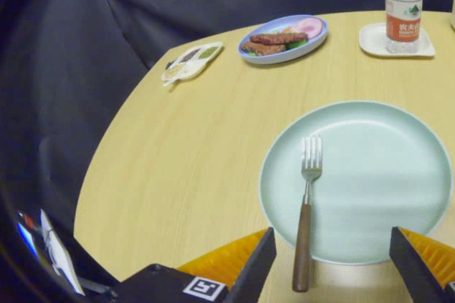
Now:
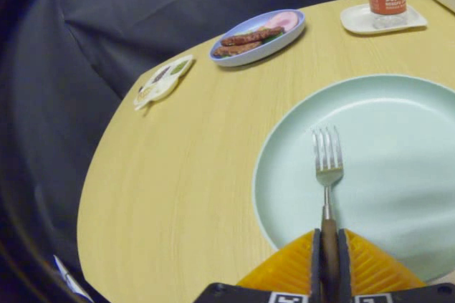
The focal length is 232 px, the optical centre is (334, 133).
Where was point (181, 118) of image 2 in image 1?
[204, 104]
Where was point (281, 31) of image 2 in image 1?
[304, 39]
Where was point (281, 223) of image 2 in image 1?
[277, 206]
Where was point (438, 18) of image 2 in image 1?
[448, 49]
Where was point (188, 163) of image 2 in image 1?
[206, 146]
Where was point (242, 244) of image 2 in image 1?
[240, 216]
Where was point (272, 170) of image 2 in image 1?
[274, 165]
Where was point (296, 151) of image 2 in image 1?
[295, 153]
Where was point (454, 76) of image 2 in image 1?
[440, 110]
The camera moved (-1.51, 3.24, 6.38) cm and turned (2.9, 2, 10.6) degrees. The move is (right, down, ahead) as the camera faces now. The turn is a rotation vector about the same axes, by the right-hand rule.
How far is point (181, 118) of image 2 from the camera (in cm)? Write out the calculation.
In image 1: (204, 104)
Lens distortion: too large to triangulate
Depth by eye ≈ 32.7 cm
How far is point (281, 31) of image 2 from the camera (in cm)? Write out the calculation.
In image 1: (304, 39)
Lens distortion: too large to triangulate
Depth by eye ≈ 39.6 cm
